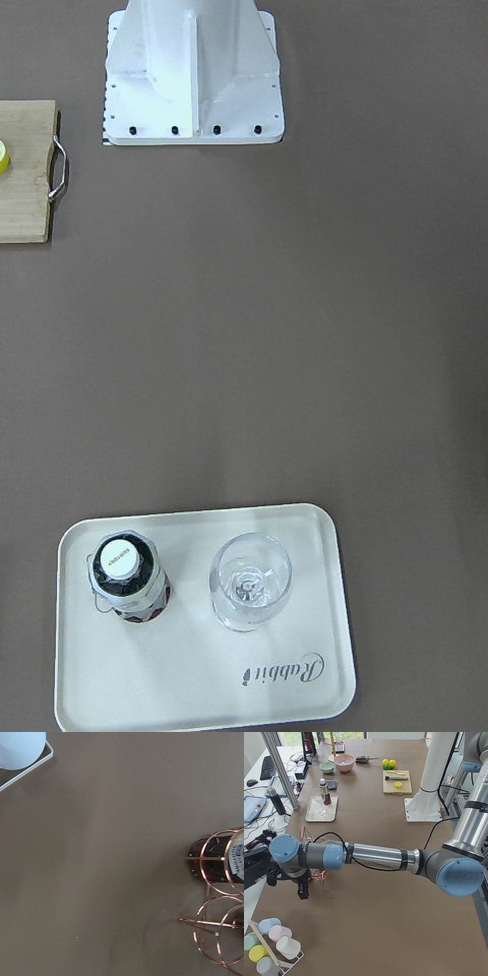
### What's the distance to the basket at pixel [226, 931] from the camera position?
Approximately 47.0 cm.

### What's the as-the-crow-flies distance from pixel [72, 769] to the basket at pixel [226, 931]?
Around 32.5 cm, point to point.

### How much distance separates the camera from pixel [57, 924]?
43.3 cm, roughly.

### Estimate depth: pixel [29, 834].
I'd say 42.8 cm.

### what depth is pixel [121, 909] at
Maybe 45.7 cm.

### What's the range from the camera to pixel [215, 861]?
About 40.8 cm.

